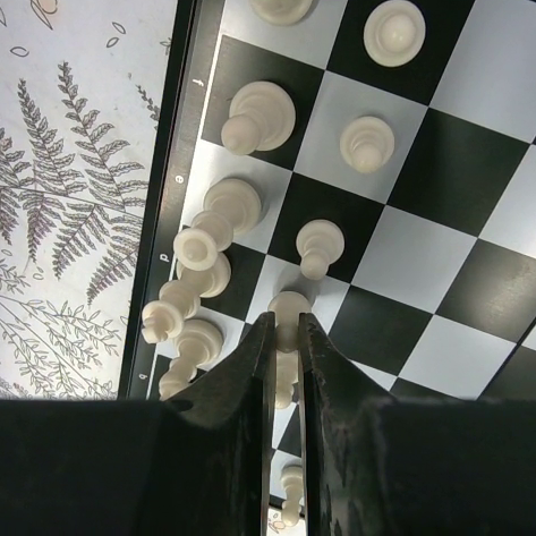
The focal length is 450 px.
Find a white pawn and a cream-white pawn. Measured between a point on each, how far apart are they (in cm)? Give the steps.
White pawn: pixel (320, 240), depth ≈ 14.4 cm
Cream-white pawn: pixel (231, 204), depth ≈ 14.0 cm
Offset across the image ≈ 3.0 cm
Depth offset = 14.4 − 14.0 = 0.4 cm
Total distance = √(offset across the image² + depth offset²) = √(3.0² + 0.4²) = 3.0 cm
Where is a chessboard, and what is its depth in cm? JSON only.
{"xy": [487, 278], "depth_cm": 14.8}
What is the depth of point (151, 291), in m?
0.174
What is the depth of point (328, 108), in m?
0.132
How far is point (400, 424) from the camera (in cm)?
3.9
